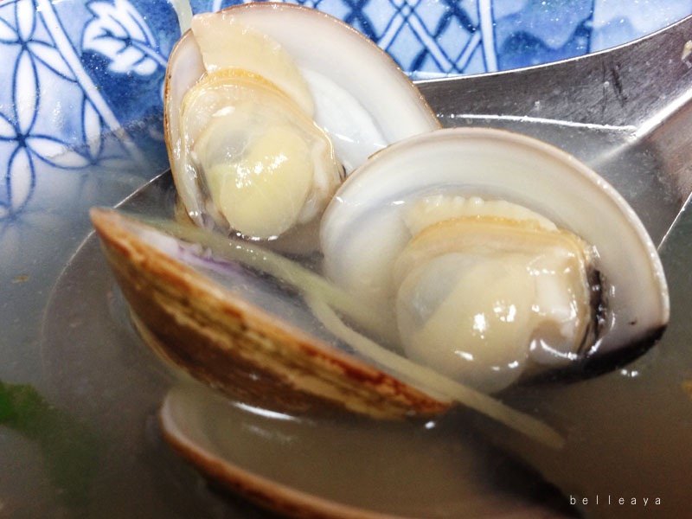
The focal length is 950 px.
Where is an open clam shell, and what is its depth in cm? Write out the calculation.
Position in the image: (242, 329)
Edge pixels: (92, 217), (439, 412)
Apparent size = √((439 - 92)² + (412 - 217)²) = 398 px
Physical size ≈ 4.3 cm
Distance from the camera = focal length × physical size / apparent size = 950 × 4.3 / 398 = 10.3 cm
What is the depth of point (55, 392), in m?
0.122
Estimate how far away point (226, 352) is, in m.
0.103
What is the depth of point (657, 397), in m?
0.118
